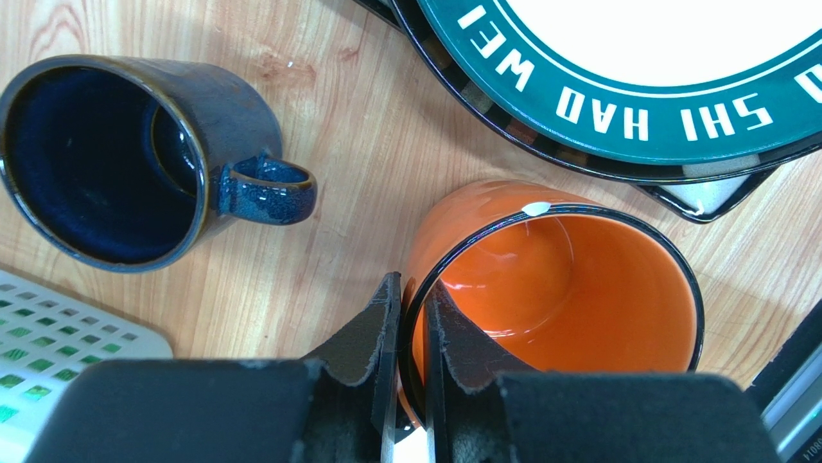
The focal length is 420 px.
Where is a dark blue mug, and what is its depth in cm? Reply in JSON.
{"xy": [115, 159], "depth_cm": 15.7}
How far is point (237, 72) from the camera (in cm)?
18.5
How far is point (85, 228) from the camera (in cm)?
13.5
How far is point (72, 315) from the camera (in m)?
0.207
